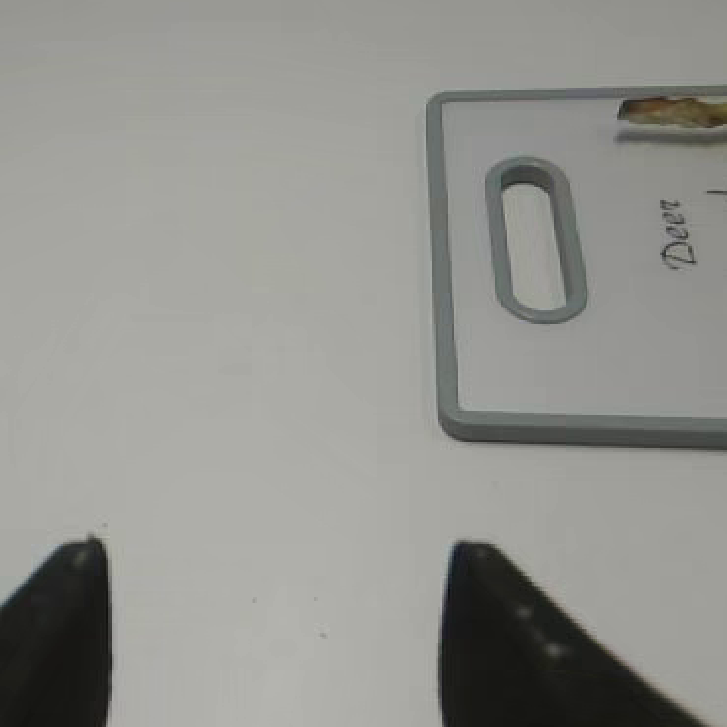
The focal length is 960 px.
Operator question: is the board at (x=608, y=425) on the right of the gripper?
yes
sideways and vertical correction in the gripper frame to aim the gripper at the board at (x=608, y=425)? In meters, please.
0.137 m to the right, 0.089 m down
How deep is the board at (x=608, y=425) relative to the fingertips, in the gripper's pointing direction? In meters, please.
around 0.254 m
